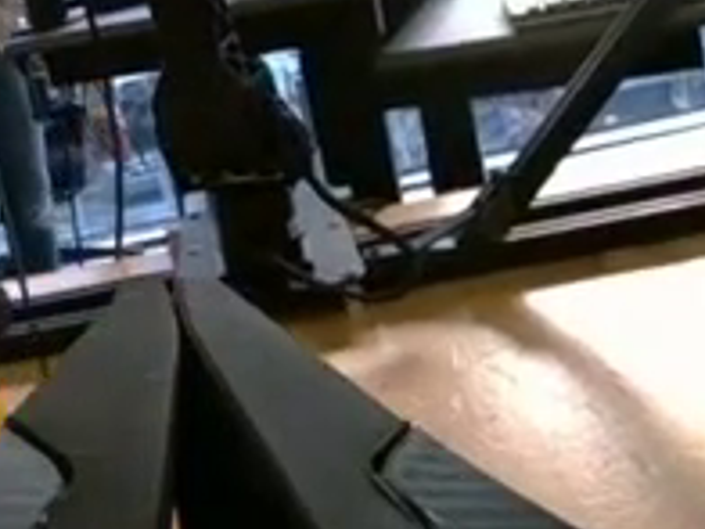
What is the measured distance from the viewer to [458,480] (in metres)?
0.07

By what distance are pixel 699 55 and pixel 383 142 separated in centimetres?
30.2

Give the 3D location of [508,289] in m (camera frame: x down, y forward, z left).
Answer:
(0.014, 0.780, -0.092)

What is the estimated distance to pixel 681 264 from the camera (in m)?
0.78

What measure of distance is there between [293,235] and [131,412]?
2.382 feet

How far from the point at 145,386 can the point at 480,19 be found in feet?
3.96

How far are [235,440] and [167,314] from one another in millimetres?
18

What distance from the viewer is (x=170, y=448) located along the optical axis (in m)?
0.07

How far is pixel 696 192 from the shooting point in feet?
2.72

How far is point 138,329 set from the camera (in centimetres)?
9.1

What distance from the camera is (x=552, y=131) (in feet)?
2.64

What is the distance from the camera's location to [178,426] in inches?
3.29

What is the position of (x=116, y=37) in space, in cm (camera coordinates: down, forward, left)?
(-24.9, 125.3, 25.8)

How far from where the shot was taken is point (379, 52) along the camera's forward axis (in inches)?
47.30

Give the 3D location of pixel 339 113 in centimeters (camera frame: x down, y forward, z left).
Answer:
(-15.6, 122.3, 1.7)

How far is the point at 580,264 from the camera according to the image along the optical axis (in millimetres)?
799
